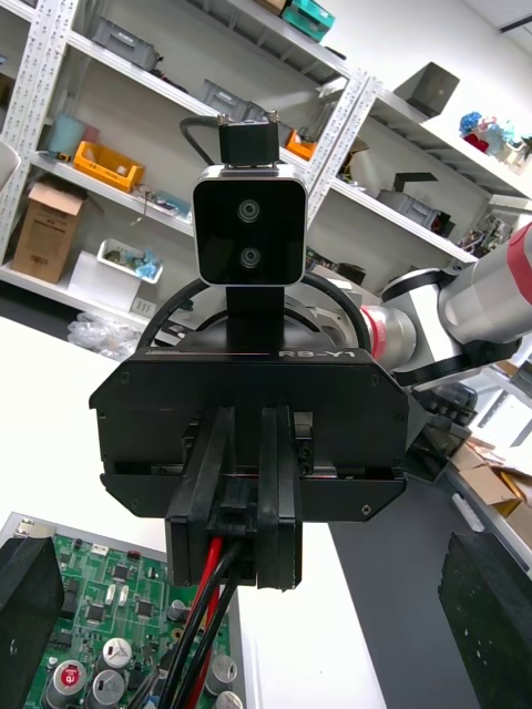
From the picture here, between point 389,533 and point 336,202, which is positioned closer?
point 389,533

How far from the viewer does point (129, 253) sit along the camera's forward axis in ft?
8.063

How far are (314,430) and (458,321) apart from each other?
1.060ft

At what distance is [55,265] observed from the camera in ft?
7.528

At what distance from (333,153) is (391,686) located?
223.9 centimetres

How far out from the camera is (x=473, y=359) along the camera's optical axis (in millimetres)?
419

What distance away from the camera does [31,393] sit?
69.1 cm

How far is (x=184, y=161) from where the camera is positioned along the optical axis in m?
2.375

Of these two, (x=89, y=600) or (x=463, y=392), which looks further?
(x=463, y=392)

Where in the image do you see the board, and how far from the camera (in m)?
[93, 655], 0.274 m

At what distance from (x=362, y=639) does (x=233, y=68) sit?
8.183 ft

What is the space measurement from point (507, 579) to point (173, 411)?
107mm

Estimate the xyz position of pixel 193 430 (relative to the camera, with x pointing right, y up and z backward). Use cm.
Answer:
(-2.3, -2.6, -14.5)

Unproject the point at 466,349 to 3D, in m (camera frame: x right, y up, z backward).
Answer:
(0.199, 0.003, -0.424)

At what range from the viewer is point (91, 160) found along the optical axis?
7.103ft

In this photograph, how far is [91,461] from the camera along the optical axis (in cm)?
62.1

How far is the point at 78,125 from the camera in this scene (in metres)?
2.153
